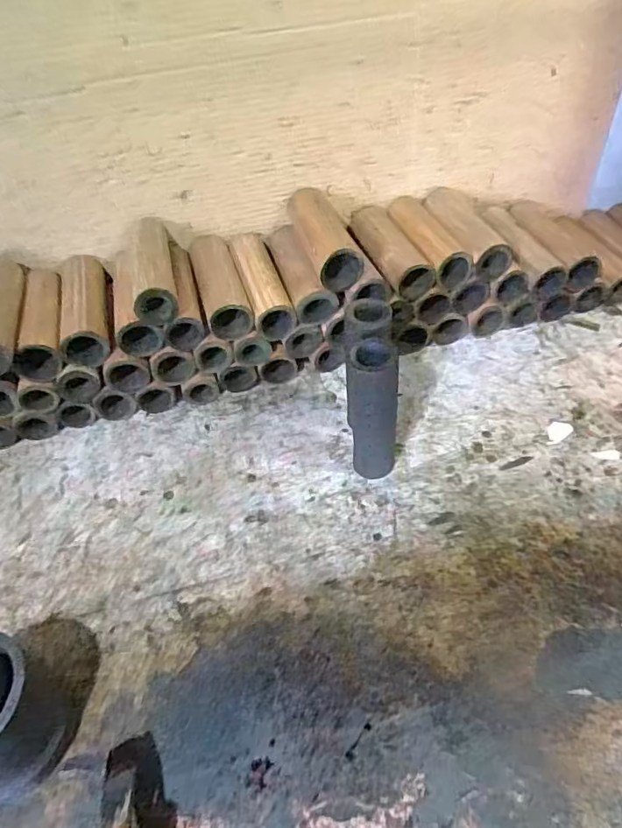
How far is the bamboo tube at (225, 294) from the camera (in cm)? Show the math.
Opposite edges: (202, 236), (236, 340)
Physical span ≈ 15.0 cm
Span in the image = √((236 - 202)² + (340 - 236)²) = 109 px
Focal length ≈ 530 px
Depth = focal length × physical span / span in the image = 530 × 15.0 / 109 = 72.9 cm
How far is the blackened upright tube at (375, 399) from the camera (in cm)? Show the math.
Opposite edges: (372, 336), (371, 479)
Physical span ≈ 15.9 cm
Span in the image = √((372 - 371)² + (479 - 336)²) = 143 px
Depth = focal length × physical span / span in the image = 530 × 15.9 / 143 = 58.9 cm
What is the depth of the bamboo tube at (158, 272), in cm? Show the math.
Opposite edges: (154, 218), (154, 325)
Physical span ≈ 13.8 cm
Span in the image = 325 - 218 = 107 px
Depth = focal length × physical span / span in the image = 530 × 13.8 / 107 = 68.4 cm
